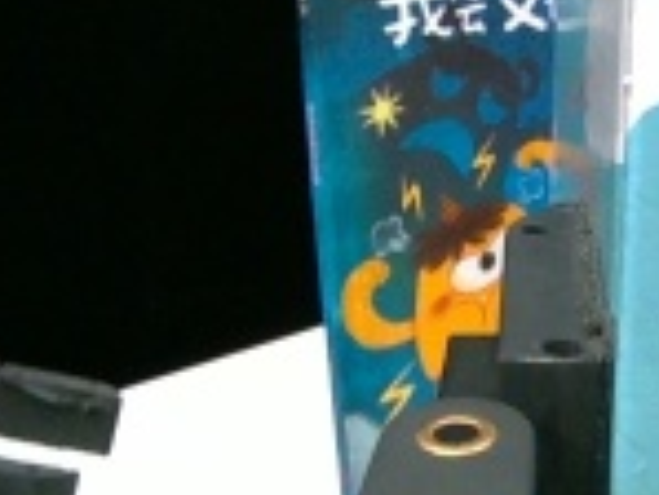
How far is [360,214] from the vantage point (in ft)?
1.180

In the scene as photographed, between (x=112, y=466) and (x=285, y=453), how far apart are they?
0.082 meters

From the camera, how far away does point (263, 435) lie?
0.524 meters

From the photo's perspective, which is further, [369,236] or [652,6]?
[369,236]

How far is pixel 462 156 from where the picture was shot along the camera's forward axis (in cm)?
37.5

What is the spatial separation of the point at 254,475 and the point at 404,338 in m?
0.149

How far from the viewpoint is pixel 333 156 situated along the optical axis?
34.9cm

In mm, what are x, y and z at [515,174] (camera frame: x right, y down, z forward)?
(76, -30, 390)

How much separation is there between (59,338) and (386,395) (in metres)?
0.777

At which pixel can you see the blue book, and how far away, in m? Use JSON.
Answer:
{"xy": [435, 170], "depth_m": 0.371}

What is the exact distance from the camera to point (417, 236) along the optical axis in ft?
1.224

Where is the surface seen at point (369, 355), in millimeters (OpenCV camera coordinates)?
(16, 41, 371)

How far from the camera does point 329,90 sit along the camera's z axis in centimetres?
34.3

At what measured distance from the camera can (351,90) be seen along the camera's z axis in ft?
1.139

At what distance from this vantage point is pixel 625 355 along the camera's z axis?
0.233ft

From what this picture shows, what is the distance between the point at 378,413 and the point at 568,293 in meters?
0.290
